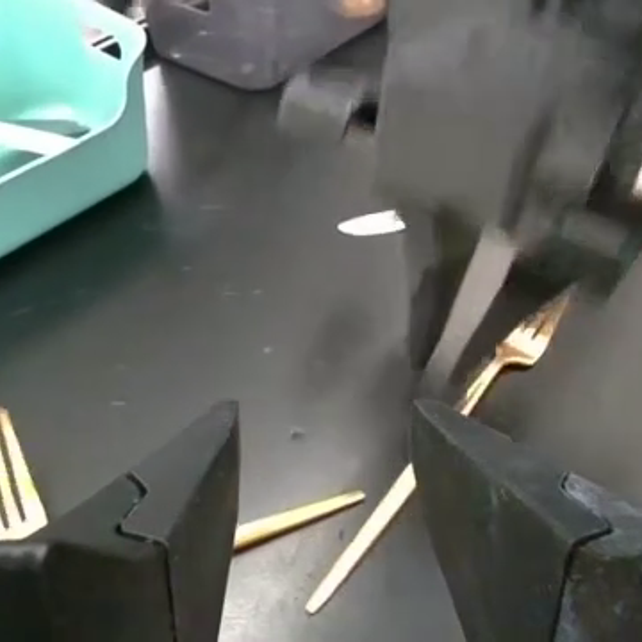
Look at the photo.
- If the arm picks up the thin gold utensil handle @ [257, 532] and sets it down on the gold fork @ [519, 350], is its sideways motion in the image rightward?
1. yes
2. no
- 1. yes
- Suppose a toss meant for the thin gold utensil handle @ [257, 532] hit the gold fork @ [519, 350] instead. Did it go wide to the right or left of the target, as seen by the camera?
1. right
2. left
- 1. right
